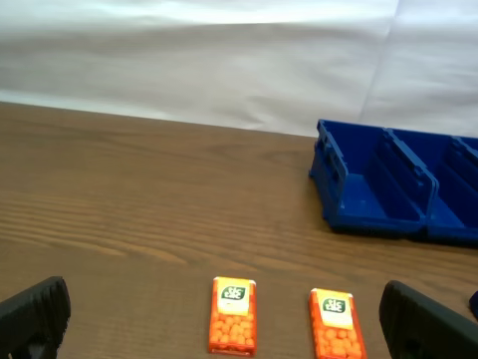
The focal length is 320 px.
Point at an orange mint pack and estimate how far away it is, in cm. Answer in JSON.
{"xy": [339, 343], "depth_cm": 24.9}
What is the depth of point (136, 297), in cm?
28.2
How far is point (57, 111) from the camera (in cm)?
61.1
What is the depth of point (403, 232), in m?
0.364
